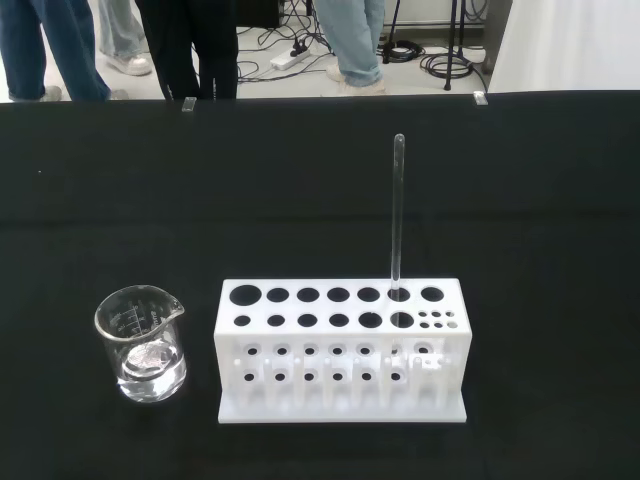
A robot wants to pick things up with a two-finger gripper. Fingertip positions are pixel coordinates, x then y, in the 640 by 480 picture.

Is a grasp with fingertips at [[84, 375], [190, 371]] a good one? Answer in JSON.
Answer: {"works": false, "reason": "slips"}

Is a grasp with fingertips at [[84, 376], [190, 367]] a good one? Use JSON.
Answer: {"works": false, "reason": "slips"}

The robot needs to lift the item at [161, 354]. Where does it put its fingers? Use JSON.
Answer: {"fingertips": [[93, 347], [192, 315]]}

